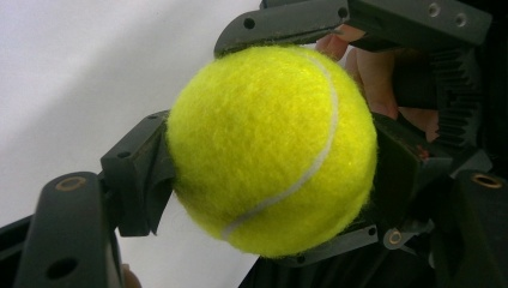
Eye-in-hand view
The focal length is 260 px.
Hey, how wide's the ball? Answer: 6.2 cm
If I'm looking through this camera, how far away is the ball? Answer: 6.8 cm
